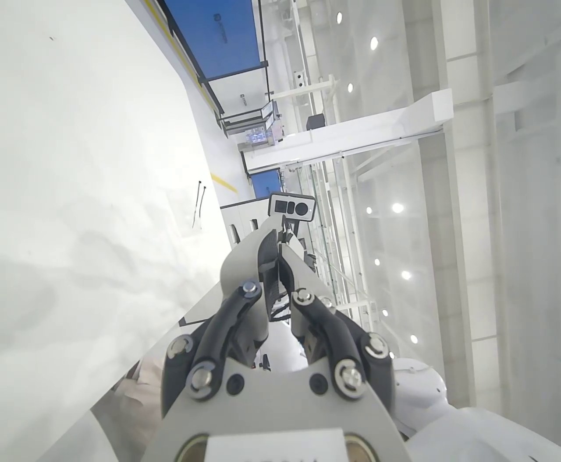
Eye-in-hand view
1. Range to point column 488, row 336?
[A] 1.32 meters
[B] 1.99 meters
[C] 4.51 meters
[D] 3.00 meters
[D]
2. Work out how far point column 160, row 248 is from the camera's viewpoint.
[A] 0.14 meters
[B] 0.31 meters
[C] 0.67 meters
[B]
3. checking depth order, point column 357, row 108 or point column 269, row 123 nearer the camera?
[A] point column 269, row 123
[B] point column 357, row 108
[A]
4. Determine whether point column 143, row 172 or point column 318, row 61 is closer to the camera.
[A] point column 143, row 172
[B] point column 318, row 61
[A]
